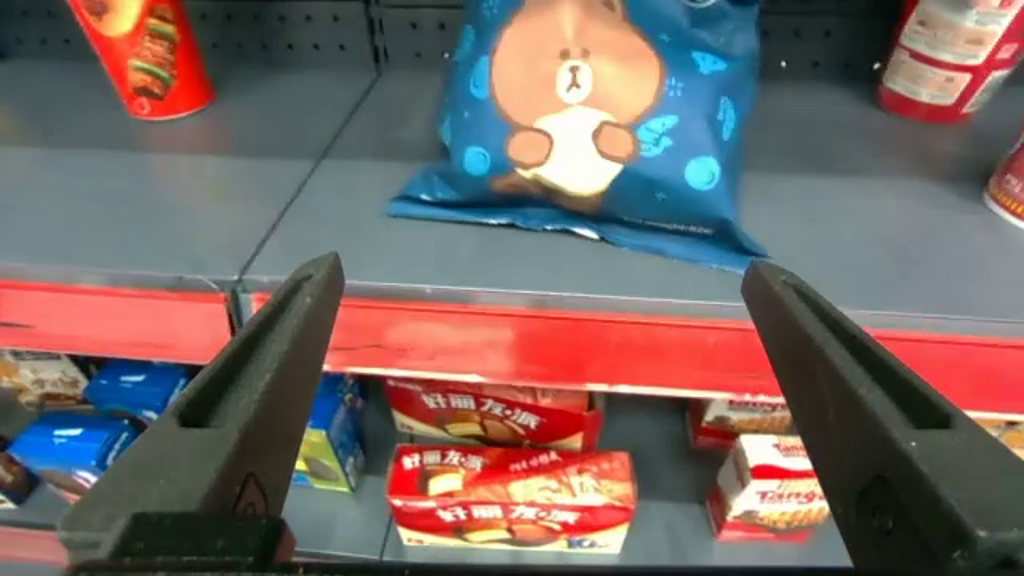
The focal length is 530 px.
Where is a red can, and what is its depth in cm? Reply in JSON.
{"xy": [136, 29], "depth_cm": 36.9}
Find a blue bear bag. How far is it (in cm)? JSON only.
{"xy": [602, 87], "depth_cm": 27.1}
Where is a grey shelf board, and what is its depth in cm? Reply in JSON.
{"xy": [866, 215], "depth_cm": 31.0}
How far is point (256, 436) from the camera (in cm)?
8.0
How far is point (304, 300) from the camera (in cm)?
10.4
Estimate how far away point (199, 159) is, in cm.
37.2
